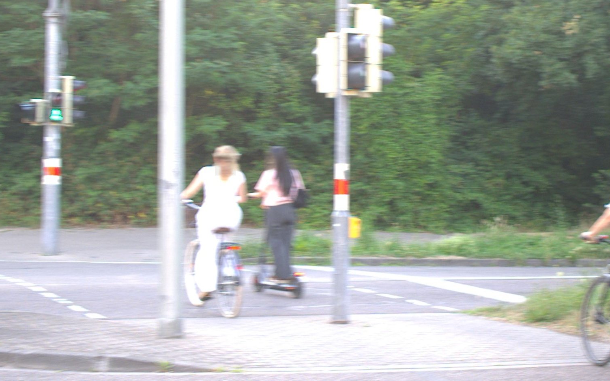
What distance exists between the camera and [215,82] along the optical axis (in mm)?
30501

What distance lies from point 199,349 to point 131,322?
2.39 m

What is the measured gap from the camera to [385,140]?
103 feet

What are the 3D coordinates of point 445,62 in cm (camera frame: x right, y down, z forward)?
(392, -354, 3877)

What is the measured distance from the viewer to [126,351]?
10.7 meters

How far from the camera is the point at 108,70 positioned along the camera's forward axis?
101ft

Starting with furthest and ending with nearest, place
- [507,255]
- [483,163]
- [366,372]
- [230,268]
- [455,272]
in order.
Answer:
1. [483,163]
2. [507,255]
3. [455,272]
4. [230,268]
5. [366,372]

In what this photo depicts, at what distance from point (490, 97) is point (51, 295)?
24.7 m

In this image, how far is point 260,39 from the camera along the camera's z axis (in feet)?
106

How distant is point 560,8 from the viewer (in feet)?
97.5

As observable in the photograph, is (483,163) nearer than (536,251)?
No

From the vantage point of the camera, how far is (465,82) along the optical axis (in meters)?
32.3

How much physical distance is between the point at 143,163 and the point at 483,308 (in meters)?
16.8

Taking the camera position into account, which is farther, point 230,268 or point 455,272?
point 455,272

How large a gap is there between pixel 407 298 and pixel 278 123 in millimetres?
15447

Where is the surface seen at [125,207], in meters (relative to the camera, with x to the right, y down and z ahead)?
(-4.04, 0.38, 31.22)

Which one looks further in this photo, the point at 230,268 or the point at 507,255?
the point at 507,255

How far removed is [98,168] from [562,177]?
11.9 m

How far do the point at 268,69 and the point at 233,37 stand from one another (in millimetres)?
2346

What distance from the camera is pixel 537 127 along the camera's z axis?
3515 centimetres

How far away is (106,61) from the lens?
3563 centimetres

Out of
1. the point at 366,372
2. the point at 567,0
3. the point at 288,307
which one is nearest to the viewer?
the point at 366,372

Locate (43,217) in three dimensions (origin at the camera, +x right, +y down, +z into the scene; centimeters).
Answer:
(-583, 61, 3096)
